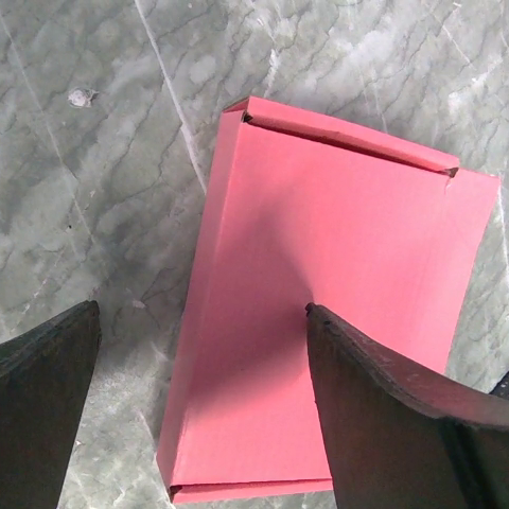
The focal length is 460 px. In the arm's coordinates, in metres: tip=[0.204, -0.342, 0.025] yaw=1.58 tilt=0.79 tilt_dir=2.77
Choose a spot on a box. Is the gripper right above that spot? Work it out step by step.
Box: pixel (346, 220)
Spot straight below the gripper: (199, 311)
Offset right in the picture ≈ 0.046 m
Offset up in the picture ≈ 0.030 m
Picture right, in the arm's axes = (cos(yaw), sin(yaw)) = (cos(1.58), sin(1.58)) = (-0.009, 1.000)
Picture up, in the arm's axes = (-sin(yaw), cos(yaw)) = (-1.000, -0.009)
Move = offset right · picture right + offset up · picture up = 0.046 · (-0.009, 1.000) + 0.030 · (-1.000, -0.009) = (-0.030, 0.046) m
New position = tip + move = (0.204, -0.342) + (-0.030, 0.046) = (0.174, -0.296) m
Length of the move = √((-0.030)² + 0.046²) = 0.055 m
Lined up (within 0.02 m)? 0.055 ≥ 0.02, so no
